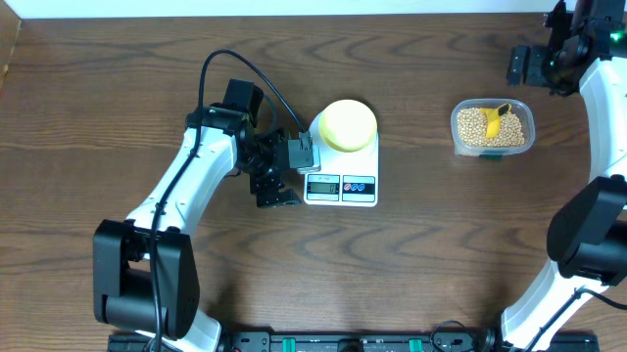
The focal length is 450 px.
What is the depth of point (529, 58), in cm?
73.8
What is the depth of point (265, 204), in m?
0.76
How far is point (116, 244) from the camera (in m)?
0.44
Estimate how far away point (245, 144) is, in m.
0.62
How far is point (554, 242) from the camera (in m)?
0.53
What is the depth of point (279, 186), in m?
0.73
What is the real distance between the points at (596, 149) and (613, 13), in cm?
21.9
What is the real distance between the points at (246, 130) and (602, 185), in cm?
42.6
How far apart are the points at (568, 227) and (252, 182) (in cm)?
47.5
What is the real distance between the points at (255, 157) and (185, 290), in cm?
28.6
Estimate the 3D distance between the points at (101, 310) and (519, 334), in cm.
55.3
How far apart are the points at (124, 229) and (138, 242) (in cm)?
3.1
